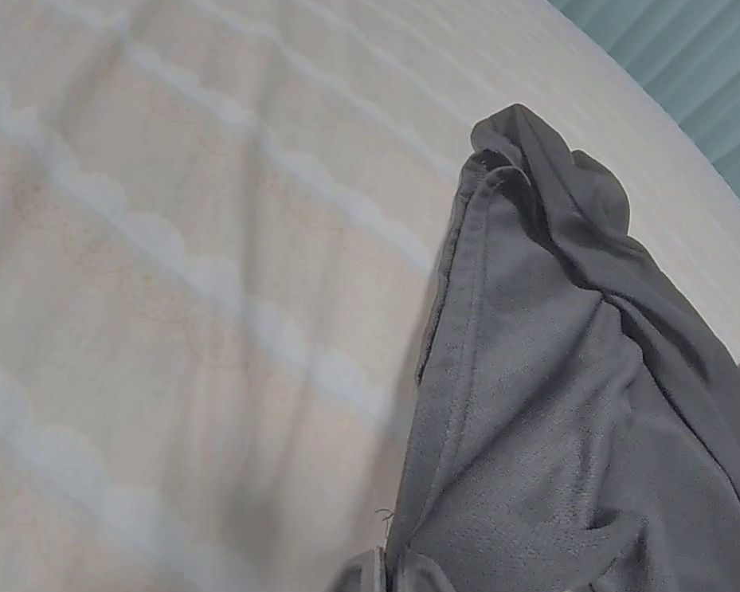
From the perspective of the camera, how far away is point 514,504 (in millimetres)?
132

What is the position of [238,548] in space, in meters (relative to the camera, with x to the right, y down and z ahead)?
(-0.038, 0.071, 0.101)

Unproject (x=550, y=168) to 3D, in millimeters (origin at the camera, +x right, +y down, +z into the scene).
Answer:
(102, -75, 223)

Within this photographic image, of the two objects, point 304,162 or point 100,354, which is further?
point 304,162

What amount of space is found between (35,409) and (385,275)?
0.135 metres

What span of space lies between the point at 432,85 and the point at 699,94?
1524 mm

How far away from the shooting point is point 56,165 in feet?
0.438

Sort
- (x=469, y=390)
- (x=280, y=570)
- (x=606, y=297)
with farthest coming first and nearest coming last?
(x=606, y=297) → (x=469, y=390) → (x=280, y=570)

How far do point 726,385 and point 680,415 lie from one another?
0.067 meters

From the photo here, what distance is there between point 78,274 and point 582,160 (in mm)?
263

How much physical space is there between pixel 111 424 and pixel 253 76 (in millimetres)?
185

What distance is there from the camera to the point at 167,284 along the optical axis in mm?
133

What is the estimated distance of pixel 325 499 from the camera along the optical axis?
119mm

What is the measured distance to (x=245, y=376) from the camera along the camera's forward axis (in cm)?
12.9

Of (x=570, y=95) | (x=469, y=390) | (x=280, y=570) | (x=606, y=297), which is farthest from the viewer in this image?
(x=570, y=95)

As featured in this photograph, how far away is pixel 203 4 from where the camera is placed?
0.737 ft

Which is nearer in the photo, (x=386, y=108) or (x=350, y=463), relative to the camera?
(x=350, y=463)

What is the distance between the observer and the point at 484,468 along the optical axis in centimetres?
13.8

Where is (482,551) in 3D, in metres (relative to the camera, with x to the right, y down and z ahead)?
(0.036, 0.082, 0.115)

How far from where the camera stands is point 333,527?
115 millimetres

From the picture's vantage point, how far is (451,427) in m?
0.139

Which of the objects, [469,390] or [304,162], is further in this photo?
[304,162]

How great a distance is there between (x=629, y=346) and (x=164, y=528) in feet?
0.799
